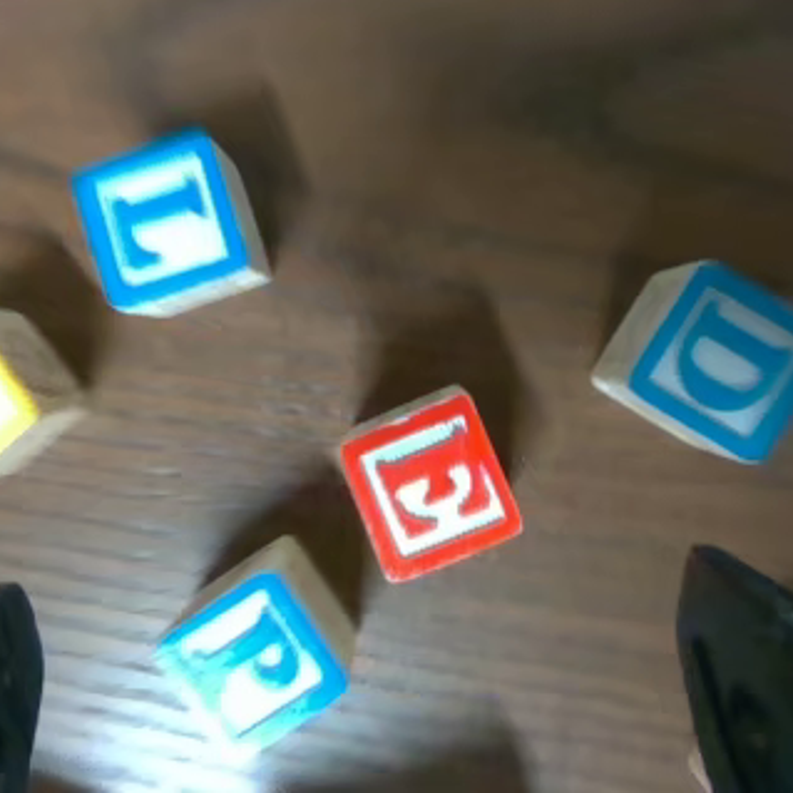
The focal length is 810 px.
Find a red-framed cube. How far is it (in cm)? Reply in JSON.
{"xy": [421, 466], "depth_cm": 16.0}
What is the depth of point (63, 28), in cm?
19.9
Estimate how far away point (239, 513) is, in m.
0.194
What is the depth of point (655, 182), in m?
0.187
